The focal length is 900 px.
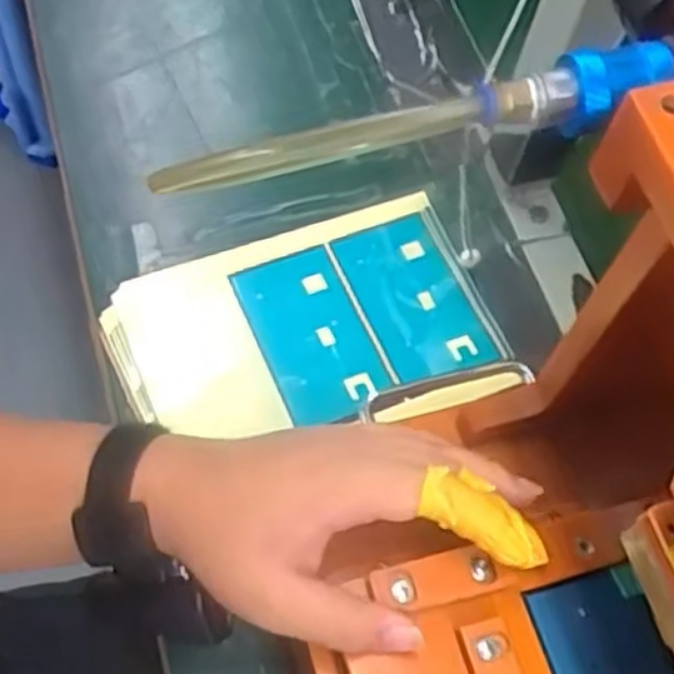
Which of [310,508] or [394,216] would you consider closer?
[310,508]

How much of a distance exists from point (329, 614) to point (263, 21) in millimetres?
529

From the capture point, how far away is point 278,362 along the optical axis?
0.585 meters

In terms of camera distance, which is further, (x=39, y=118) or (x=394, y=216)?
(x=39, y=118)

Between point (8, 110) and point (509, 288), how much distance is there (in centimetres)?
110.8

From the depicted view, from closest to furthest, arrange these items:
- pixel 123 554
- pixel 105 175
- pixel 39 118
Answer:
pixel 123 554
pixel 105 175
pixel 39 118

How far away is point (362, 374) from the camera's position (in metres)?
0.578

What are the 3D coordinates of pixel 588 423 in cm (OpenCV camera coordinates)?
(12.5, 4.3, 45.1)

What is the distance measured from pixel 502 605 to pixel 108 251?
38.0 cm

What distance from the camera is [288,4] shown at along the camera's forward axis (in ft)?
2.428

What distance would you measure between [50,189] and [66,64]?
92.0 centimetres

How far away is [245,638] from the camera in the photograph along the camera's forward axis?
502 mm

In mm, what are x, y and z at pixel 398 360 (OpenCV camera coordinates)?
(40, 16, 594)

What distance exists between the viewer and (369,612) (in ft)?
1.162

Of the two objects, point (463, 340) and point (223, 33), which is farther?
point (223, 33)

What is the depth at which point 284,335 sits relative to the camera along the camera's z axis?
589 millimetres

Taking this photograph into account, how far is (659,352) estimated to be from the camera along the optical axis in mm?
440

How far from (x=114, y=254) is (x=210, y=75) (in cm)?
18.2

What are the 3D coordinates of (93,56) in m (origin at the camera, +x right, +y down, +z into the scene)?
(-0.194, -0.222, 0.708)

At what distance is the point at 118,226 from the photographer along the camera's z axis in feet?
2.067

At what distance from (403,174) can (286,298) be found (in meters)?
0.147

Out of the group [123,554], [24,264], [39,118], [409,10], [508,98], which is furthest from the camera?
[24,264]

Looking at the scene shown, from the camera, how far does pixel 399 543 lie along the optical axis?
1.234ft
